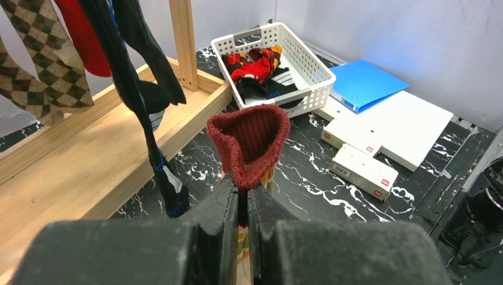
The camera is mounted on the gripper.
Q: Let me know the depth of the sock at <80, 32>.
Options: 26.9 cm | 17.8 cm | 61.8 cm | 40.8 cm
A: 40.8 cm
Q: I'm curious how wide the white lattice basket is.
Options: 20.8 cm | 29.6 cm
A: 20.8 cm
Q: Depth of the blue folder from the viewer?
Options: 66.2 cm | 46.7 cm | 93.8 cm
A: 66.2 cm
